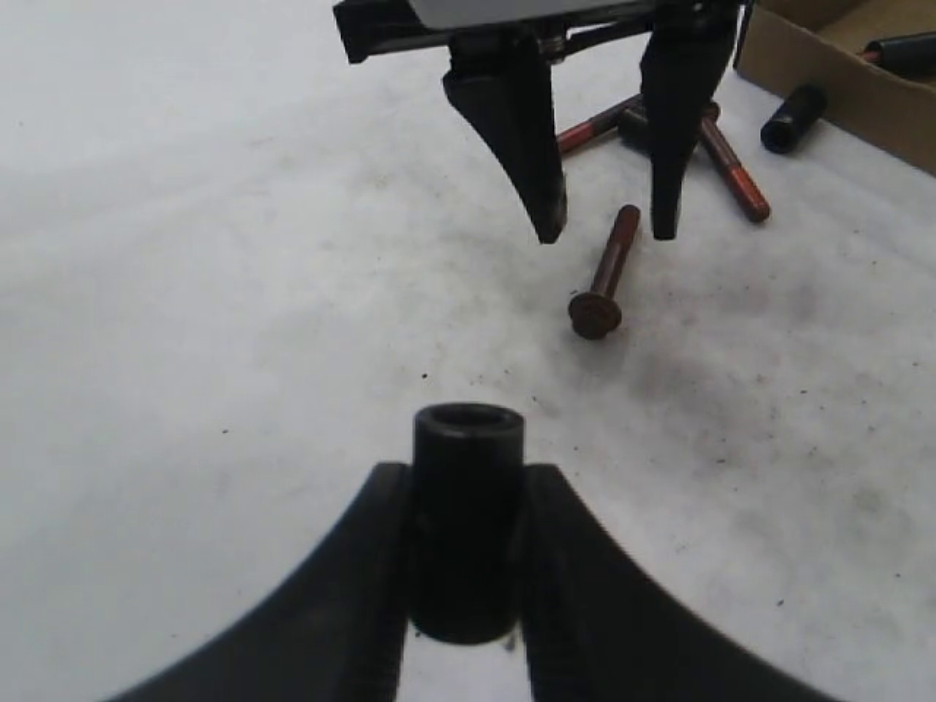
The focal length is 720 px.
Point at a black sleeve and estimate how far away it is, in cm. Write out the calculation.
Pixel: (468, 544)
Edge pixels: (463, 644), (469, 403)
Span in pixels = sqrt((469 - 463)**2 + (644 - 403)**2) = 241 px
Actual span ~ 3.7 cm
Distance from the camera = focal length * actual span / span in pixels = 720 * 3.7 / 241 = 11.1 cm
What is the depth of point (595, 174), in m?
0.343
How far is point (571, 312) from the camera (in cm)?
28.1
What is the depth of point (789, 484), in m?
0.241
